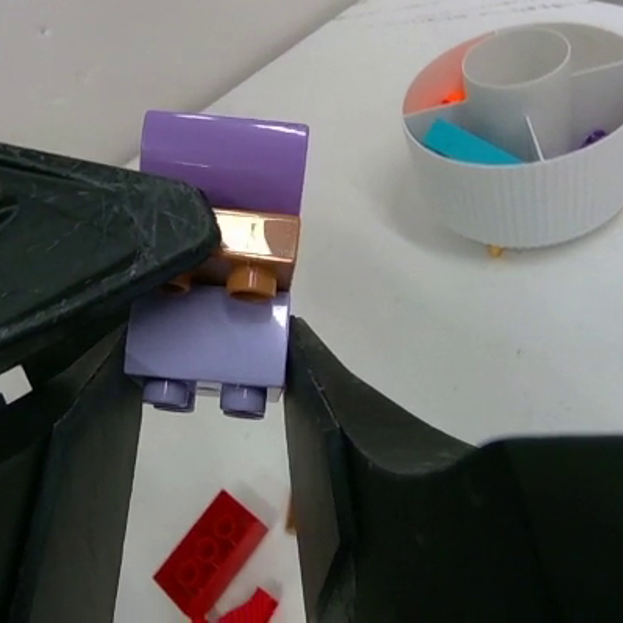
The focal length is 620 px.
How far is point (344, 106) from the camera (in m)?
0.614
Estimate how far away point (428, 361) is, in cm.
40.0
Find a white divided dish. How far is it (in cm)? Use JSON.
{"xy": [533, 88], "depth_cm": 35.9}
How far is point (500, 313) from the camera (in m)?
0.403
